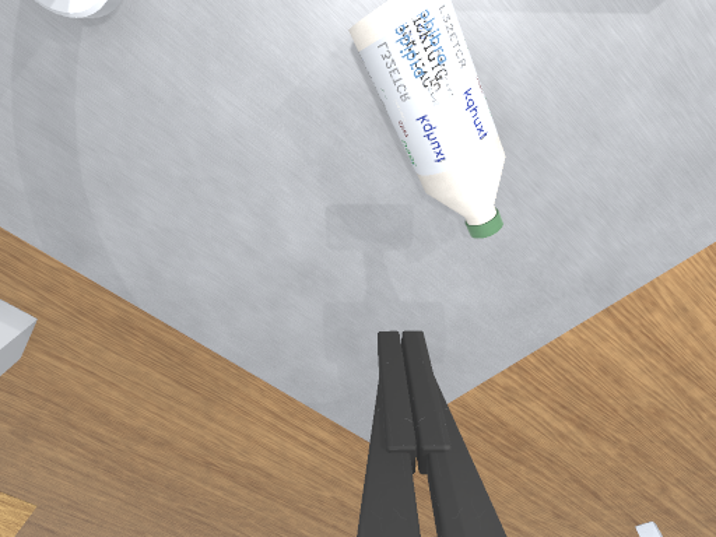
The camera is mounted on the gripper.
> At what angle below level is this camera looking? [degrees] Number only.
57
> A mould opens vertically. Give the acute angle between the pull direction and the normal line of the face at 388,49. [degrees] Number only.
24
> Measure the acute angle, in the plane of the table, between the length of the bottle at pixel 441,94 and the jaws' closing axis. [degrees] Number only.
62
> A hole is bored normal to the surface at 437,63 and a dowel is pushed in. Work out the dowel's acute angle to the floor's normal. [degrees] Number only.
18
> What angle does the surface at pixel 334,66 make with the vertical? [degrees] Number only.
90
